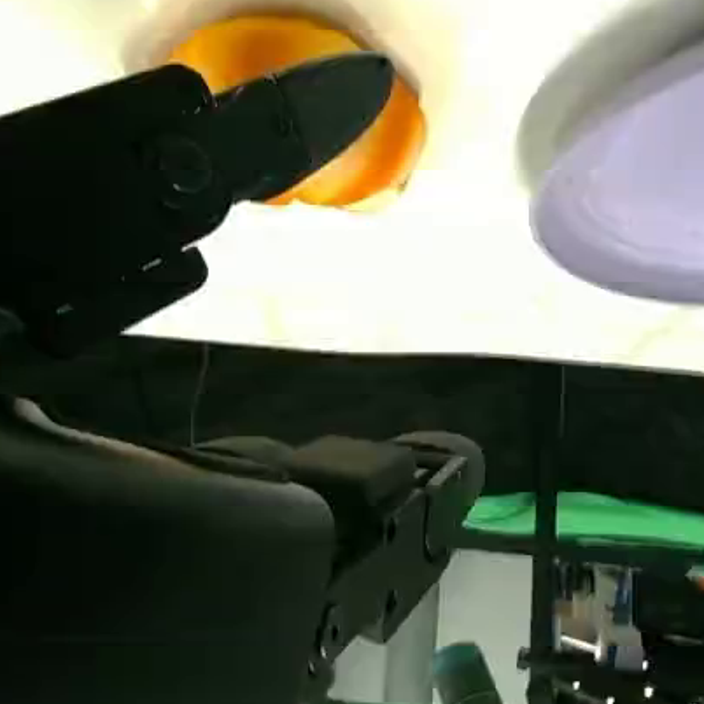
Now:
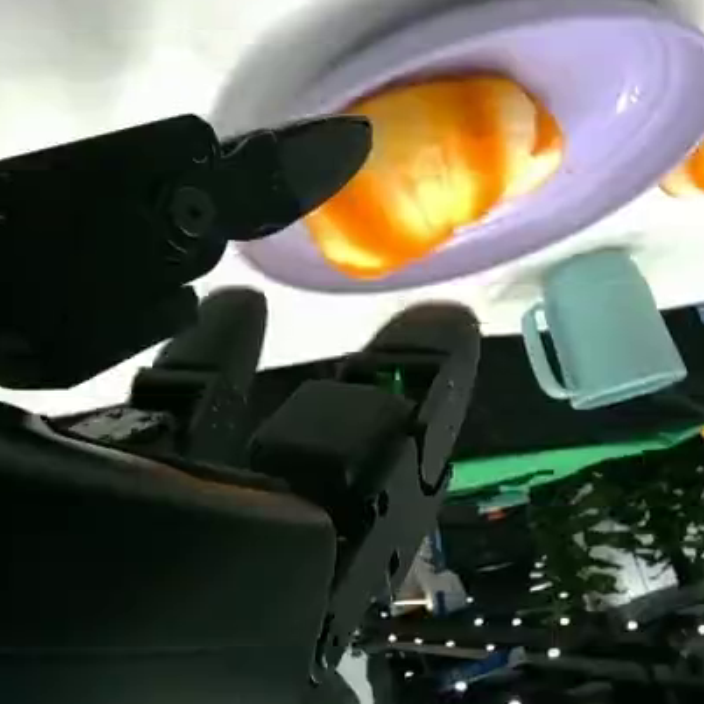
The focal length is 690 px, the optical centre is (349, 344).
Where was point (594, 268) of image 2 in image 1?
out of view
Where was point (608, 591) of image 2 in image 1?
out of view
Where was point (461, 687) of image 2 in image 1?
out of view
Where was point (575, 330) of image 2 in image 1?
out of view
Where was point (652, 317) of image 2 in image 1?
out of view
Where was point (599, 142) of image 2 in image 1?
out of view
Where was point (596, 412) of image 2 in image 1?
out of view
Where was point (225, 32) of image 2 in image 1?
out of view
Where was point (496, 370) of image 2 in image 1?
out of view
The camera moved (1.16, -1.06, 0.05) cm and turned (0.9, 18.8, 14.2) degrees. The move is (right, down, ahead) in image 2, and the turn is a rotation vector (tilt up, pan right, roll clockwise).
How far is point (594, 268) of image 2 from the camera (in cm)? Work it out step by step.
Same point in image 1: out of view, so can't triangulate
Estimated depth ≈ 45.5 cm
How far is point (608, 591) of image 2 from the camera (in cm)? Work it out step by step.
Same point in image 1: out of view, so can't triangulate
Estimated depth ≈ 398.8 cm
